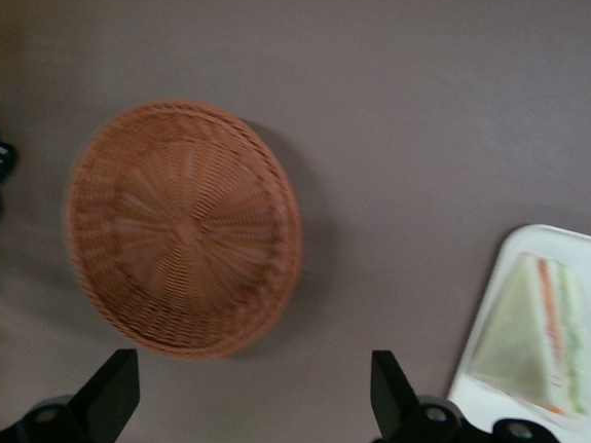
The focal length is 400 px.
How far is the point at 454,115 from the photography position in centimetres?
40.7

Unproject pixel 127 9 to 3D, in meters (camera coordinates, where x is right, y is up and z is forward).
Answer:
(-0.204, 0.258, 0.479)

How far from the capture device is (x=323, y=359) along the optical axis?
481 millimetres

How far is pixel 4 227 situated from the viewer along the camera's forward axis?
1.884 feet

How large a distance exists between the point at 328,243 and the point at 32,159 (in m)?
0.427

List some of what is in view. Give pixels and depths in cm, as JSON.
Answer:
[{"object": "basket", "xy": [180, 226], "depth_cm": 48.3}, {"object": "sandwich", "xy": [532, 331], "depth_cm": 41.3}, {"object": "tray", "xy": [493, 278], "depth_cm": 41.4}]

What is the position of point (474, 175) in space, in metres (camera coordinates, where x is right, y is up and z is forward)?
(0.184, 0.048, 0.411)

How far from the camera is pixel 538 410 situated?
42.3 cm

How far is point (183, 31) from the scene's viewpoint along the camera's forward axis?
465mm

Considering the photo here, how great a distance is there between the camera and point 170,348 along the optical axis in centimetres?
46.3

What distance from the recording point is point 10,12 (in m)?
0.521

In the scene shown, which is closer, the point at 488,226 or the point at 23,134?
the point at 488,226

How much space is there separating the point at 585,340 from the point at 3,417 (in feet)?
2.673

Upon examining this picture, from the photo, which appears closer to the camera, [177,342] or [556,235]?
[556,235]

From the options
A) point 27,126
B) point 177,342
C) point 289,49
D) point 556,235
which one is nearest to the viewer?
point 556,235

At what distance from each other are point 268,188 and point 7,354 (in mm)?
507

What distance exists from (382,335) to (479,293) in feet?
0.377

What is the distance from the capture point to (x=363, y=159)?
1.429ft
